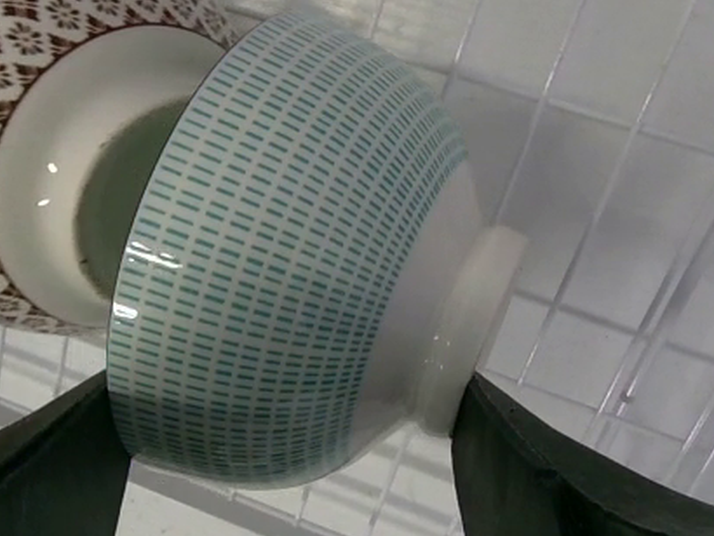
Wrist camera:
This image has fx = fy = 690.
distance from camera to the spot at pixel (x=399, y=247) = 12.1 centimeters
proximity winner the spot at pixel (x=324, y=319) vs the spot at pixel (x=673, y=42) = the spot at pixel (x=324, y=319)
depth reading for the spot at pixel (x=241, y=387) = 11.7 centimeters
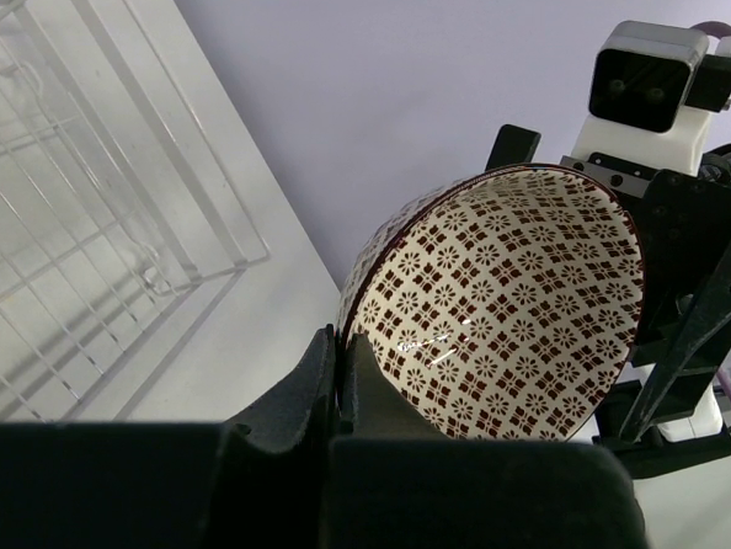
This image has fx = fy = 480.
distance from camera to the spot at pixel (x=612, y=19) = 58.8 centimeters
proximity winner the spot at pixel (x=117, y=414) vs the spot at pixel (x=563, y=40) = the spot at pixel (x=117, y=414)
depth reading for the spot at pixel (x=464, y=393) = 19.0 centimeters
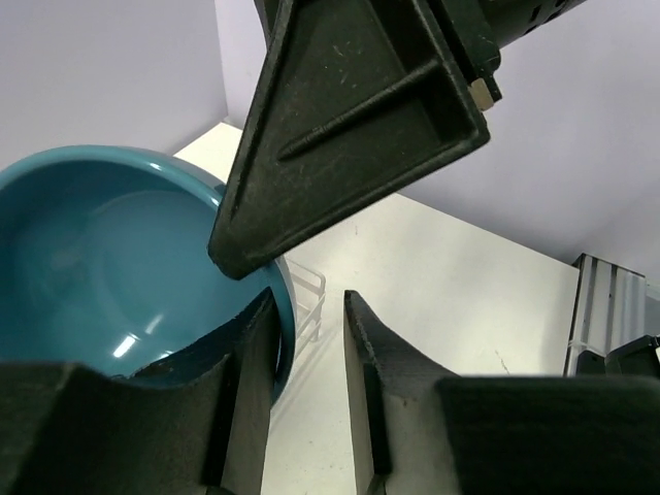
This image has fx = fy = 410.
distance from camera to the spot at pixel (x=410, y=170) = 10.9 centimeters
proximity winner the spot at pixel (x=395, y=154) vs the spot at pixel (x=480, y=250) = the spot at pixel (x=395, y=154)
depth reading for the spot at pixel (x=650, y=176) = 53.1 centimeters
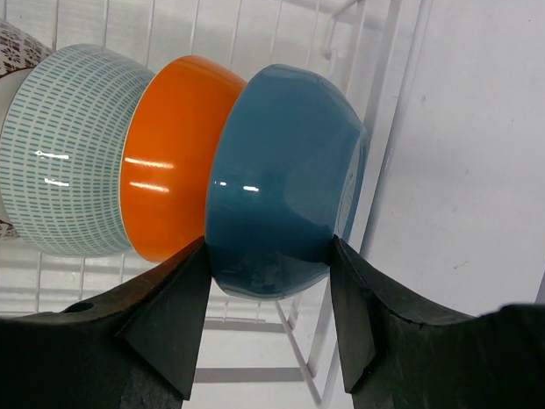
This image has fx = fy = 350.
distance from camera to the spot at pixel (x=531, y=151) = 35.1 centimeters
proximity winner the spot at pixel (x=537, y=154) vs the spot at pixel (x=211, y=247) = the spot at pixel (x=211, y=247)
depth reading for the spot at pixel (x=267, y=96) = 13.1 centimeters
